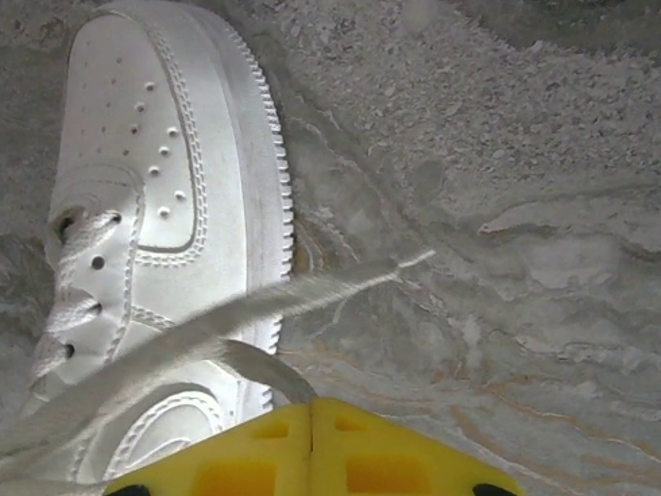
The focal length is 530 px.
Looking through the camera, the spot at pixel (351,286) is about 7.5 in away.
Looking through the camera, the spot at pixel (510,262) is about 6.5 in away.
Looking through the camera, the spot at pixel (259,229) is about 7.0 in away.
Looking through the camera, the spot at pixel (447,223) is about 6.9 in away.
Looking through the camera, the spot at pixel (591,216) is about 6.1 in away.
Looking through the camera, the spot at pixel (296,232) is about 7.9 in away.
